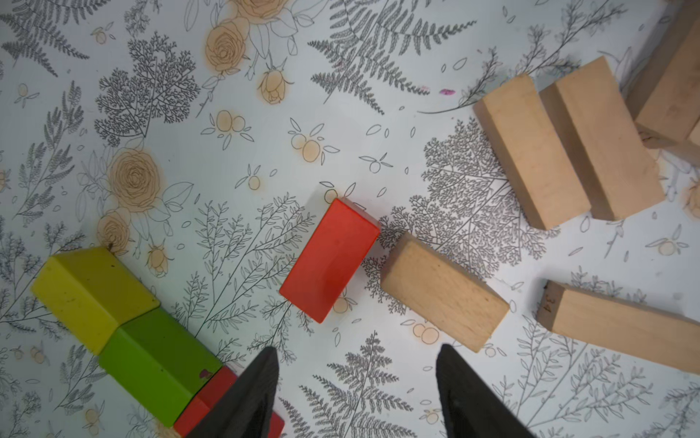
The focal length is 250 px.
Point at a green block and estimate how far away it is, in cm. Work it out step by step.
Pixel: (159, 362)
Edges: (120, 327), (194, 395)
Size in pixels = √((194 - 120)² + (395 - 327)²) = 100 px
Real size ≈ 6.0 cm
Distance = focal length · real size / size in pixels = 250 · 6.0 / 100 = 15.0 cm
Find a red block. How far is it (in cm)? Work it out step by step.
Pixel: (343, 238)
Edges: (299, 308), (361, 209)
Size in pixels = √((361 - 299)² + (308 - 209)²) = 117 px
Real size ≈ 6.1 cm
Distance = focal length · real size / size in pixels = 250 · 6.1 / 117 = 13.0 cm
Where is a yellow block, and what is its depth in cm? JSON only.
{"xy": [86, 286], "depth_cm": 15.0}
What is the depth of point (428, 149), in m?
0.147
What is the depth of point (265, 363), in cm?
8.4
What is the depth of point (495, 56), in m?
0.139
